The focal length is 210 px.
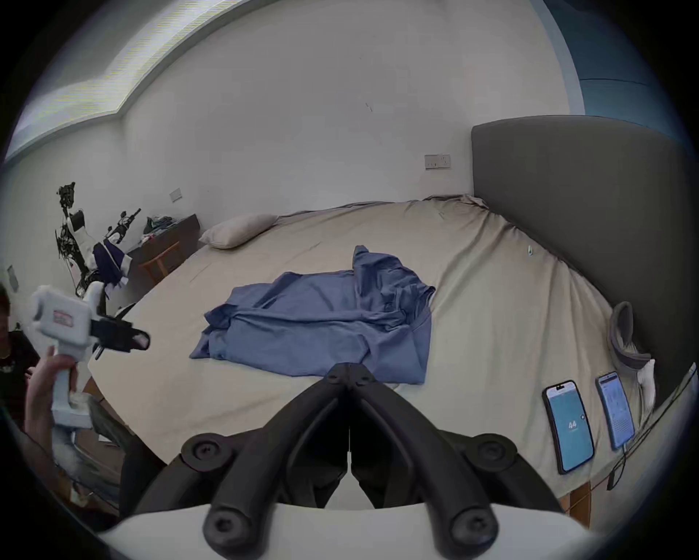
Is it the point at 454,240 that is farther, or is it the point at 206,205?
the point at 206,205

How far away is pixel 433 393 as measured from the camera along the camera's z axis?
275mm

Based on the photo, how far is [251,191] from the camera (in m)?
1.366

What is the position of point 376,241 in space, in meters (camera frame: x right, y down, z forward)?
(0.103, -0.149, 0.783)

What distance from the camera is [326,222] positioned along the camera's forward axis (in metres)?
1.114

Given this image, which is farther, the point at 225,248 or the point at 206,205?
the point at 206,205

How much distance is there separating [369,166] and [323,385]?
1.379 m

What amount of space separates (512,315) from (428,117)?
1.261 metres

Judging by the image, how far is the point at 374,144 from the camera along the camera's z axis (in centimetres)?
112.4

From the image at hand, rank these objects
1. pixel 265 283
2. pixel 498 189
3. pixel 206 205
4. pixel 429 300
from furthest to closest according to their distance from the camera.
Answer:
pixel 206 205 > pixel 498 189 > pixel 265 283 > pixel 429 300

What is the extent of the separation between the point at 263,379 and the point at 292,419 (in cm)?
34.6

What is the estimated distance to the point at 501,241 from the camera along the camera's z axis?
0.636 m

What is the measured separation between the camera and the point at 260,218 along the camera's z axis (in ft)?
3.823

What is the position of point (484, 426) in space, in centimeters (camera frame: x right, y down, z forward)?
(19.5, 20.9, 20.7)

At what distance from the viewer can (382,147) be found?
1.131m

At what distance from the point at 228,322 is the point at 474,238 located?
854mm

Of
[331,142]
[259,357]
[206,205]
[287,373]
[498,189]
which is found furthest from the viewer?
[206,205]

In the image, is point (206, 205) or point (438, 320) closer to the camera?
point (438, 320)

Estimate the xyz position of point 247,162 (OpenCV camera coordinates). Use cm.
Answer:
(-74.6, -85.9, 124.1)

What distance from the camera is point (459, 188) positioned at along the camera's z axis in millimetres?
1201

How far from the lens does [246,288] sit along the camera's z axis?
0.648 m

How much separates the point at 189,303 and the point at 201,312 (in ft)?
0.460

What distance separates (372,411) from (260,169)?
1608 mm
